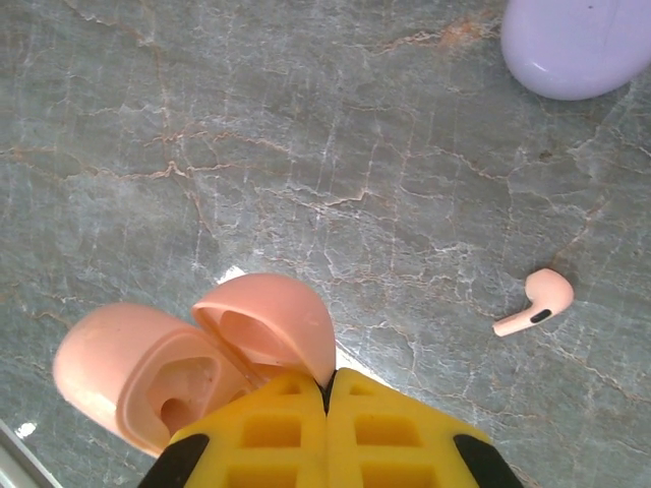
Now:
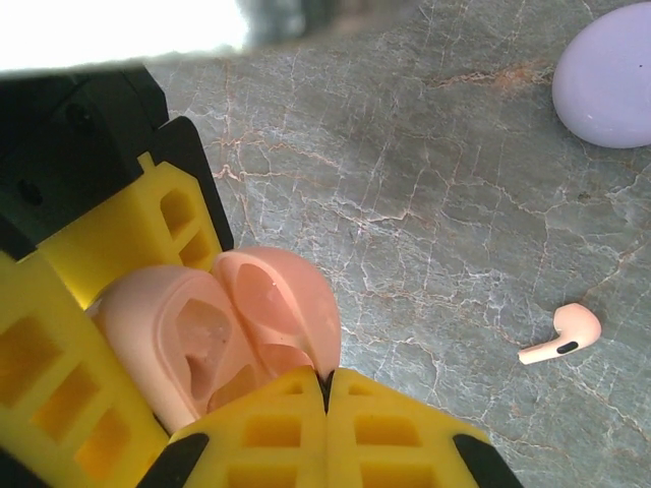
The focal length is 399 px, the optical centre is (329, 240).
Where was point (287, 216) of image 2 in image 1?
[242, 209]
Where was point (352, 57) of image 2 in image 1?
[288, 29]
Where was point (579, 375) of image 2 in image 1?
[556, 341]
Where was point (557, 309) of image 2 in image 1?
[528, 276]
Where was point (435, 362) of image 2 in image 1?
[411, 343]
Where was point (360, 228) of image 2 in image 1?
[319, 213]
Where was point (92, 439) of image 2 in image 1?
out of view
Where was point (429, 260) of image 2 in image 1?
[394, 240]
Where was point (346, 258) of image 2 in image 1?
[308, 247]
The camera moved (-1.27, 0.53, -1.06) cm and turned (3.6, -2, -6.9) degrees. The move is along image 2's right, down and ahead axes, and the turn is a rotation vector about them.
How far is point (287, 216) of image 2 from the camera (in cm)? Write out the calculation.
Same point in image 1: (242, 209)
Lens distortion: small
With the camera's turn undone = (242, 209) rotated by (-3.6, 2, 6.9) degrees = (260, 225)
Parallax in x = 260 - 287 = -27 px
Pixels from centre = 260 - 329 = -69 px
Depth = (focal length * move right - pixels from centre * move ahead) / parallax = (399 * (-1.27) - (-69) * (-1.06)) / (-27) = (-506.73 - 73.14) / (-27) = -579.87 / (-27) = 21.5 cm
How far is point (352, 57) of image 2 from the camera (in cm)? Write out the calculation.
Same point in image 1: (288, 29)
Lens distortion: small
With the camera's turn undone = (288, 29) rotated by (-3.6, 2, 6.9) degrees = (326, 58)
Parallax in x = 326 - 352 = -26 px
Pixels from centre = 326 - 329 = -3 px
Depth = (focal length * move right - pixels from centre * move ahead) / parallax = (399 * (-1.27) - (-3) * (-1.06)) / (-26) = (-506.73 - 3.18) / (-26) = -509.91 / (-26) = 19.6 cm
